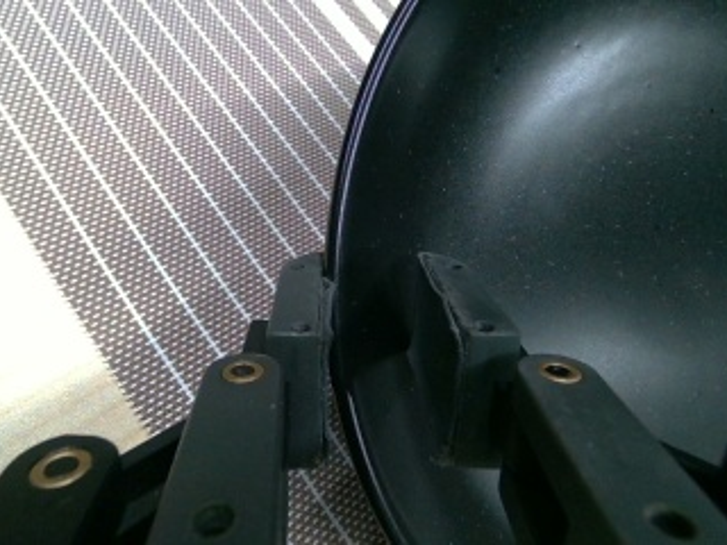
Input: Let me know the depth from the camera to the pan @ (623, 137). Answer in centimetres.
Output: ~15.3 cm
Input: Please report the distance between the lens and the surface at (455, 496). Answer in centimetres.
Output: ~10.2 cm
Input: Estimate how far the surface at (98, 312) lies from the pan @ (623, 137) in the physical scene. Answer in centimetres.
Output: ~15.8 cm
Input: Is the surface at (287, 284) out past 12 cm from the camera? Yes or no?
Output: no
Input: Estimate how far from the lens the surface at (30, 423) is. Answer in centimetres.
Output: ~10.8 cm
